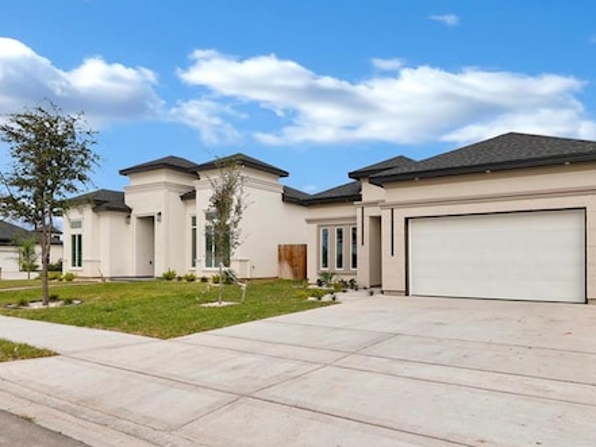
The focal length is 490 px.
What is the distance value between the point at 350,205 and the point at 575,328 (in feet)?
45.4

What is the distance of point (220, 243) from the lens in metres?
16.2

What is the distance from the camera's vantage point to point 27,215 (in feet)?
55.2

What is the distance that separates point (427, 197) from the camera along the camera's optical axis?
1601cm

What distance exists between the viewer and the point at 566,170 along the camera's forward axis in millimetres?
13448

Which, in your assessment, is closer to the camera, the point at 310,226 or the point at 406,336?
the point at 406,336

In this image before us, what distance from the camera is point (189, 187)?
28.3 meters

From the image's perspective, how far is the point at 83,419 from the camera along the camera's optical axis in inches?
213

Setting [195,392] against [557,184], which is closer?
[195,392]

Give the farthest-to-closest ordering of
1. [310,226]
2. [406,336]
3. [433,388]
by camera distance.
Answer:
[310,226] → [406,336] → [433,388]

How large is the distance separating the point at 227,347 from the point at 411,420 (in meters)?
4.36

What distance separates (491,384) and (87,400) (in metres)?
4.88

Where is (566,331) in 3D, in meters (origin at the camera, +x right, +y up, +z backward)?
(5.11, -2.05, -8.72)

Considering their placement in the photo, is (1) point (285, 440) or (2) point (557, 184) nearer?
(1) point (285, 440)

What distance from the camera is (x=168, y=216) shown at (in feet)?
89.2

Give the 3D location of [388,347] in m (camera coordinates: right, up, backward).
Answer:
(1.49, -2.05, -7.81)

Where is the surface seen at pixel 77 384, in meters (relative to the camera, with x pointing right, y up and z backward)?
(-2.91, -2.15, -6.68)

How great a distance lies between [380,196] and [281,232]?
7889 millimetres

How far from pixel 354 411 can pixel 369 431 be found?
547 mm

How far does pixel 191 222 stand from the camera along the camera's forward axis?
27.4 metres

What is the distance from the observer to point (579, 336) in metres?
8.19

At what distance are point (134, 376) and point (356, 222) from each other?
16107mm

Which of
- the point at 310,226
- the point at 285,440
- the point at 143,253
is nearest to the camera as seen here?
the point at 285,440
